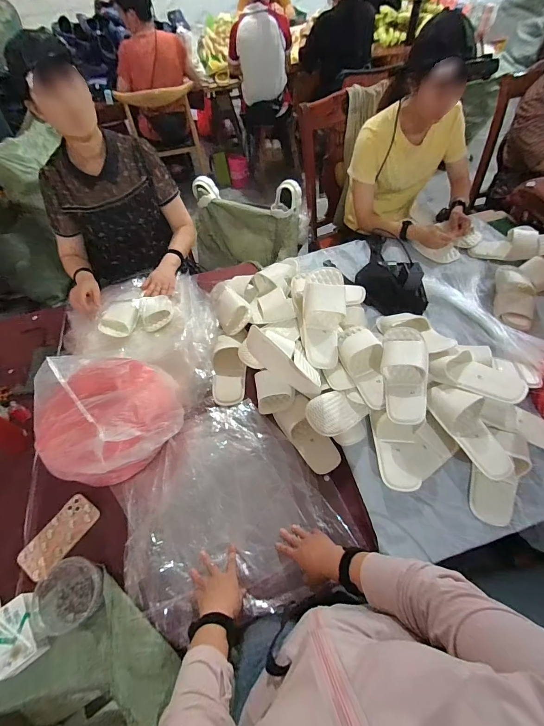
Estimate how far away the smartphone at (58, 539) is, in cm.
71.2
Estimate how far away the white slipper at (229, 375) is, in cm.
90.7
